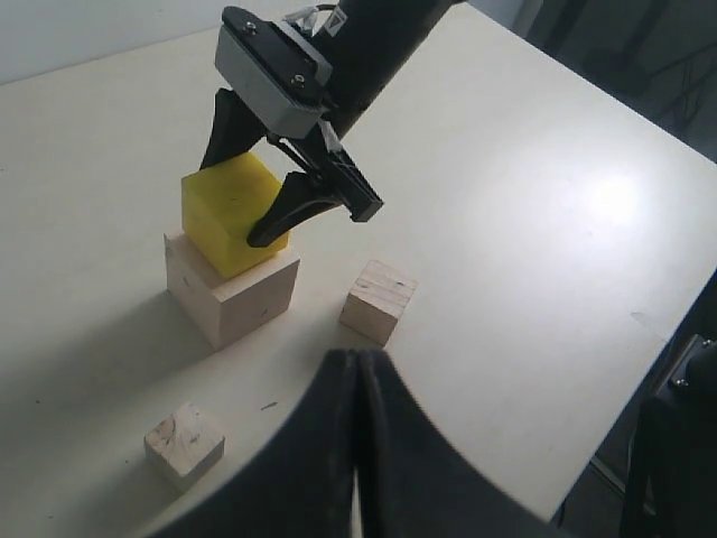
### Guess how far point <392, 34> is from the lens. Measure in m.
0.321 m

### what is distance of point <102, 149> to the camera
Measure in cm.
59.0 cm

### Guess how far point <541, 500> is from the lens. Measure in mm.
449 mm

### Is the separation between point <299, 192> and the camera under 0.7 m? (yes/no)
yes

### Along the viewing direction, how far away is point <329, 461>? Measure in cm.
7.5 cm

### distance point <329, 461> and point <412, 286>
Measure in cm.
42.4 cm

